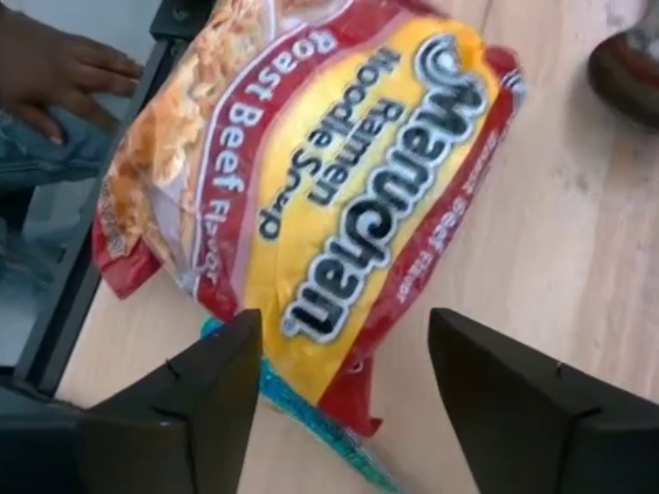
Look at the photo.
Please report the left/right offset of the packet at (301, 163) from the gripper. Left 1.1 cm.
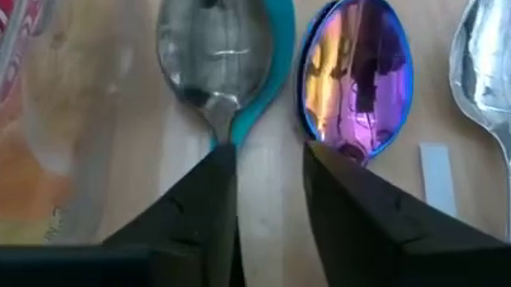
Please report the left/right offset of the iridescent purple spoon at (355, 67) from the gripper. Right 3.2 cm.
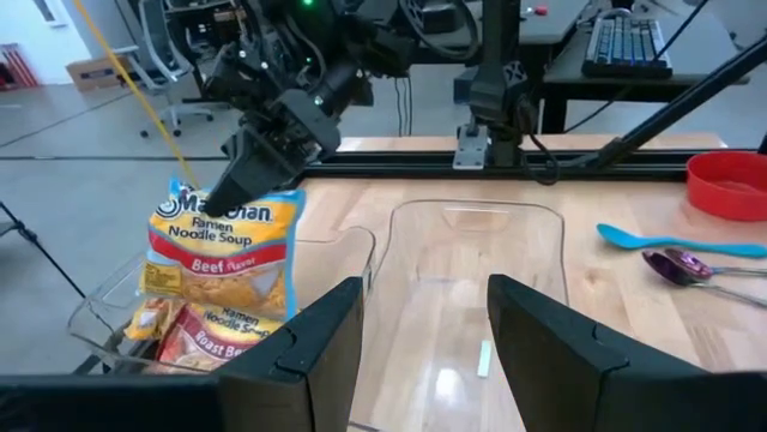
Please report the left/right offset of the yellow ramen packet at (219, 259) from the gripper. Left 15.6 cm.
